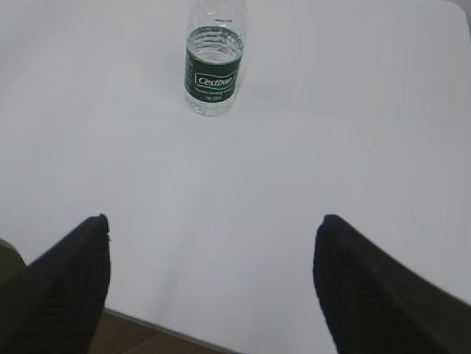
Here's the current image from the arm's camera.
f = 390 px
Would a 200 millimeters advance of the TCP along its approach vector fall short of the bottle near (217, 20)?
yes
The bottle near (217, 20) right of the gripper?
yes
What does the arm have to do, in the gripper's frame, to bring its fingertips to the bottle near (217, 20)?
11 millimeters right, 27 millimeters up, 280 millimeters forward
